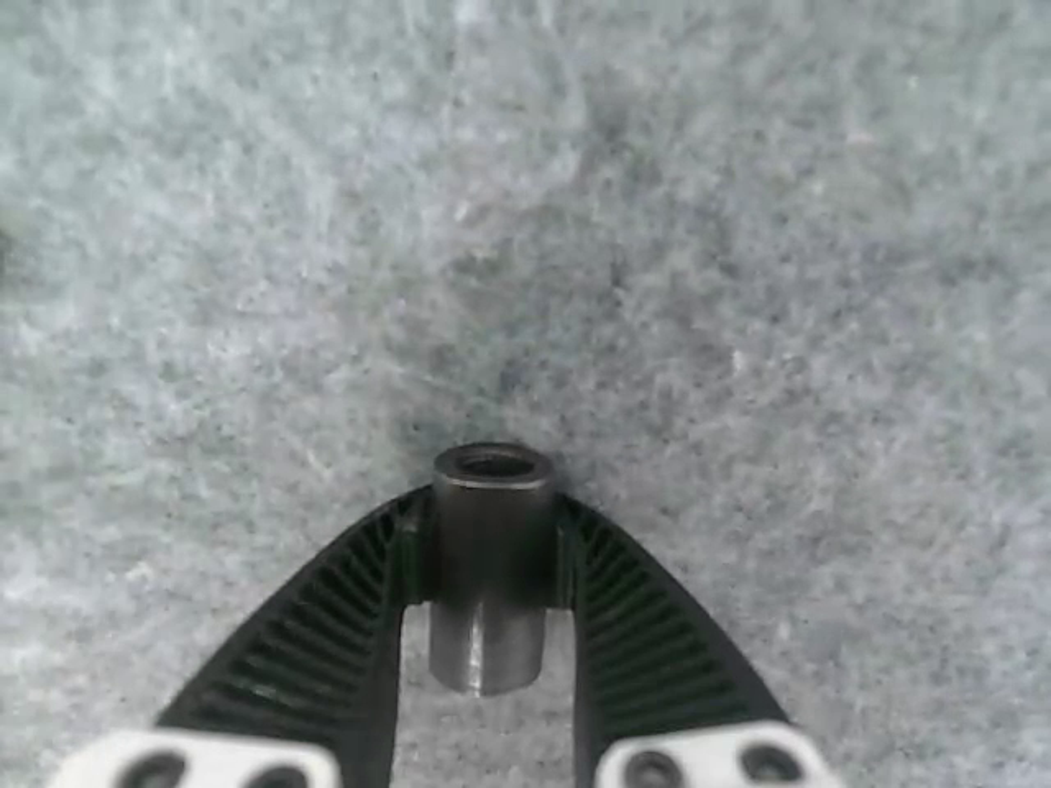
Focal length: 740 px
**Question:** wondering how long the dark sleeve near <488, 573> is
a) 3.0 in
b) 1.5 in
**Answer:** b

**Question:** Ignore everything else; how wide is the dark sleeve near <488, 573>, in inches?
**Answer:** 0.8 in

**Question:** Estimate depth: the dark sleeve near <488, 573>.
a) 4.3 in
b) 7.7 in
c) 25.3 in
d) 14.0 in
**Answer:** a

